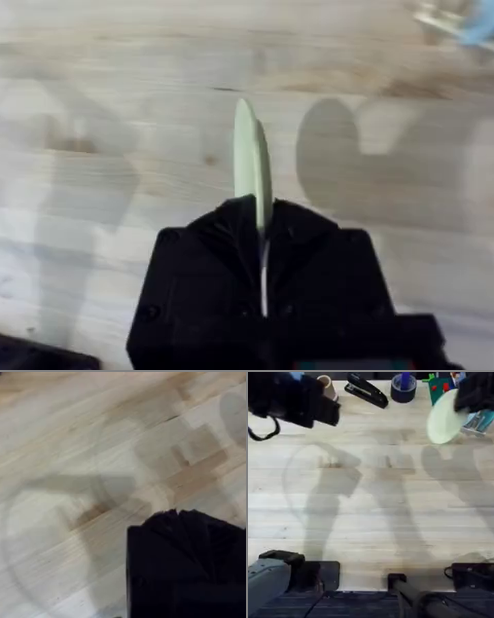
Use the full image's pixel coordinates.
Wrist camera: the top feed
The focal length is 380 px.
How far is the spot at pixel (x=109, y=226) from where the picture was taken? 50.6 centimetres
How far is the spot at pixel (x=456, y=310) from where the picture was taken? 39.5 centimetres
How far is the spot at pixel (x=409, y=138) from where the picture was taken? 38.4 centimetres
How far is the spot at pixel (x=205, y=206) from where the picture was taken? 46.2 centimetres
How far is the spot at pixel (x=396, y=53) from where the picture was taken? 37.6 centimetres
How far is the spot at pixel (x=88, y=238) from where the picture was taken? 51.9 centimetres
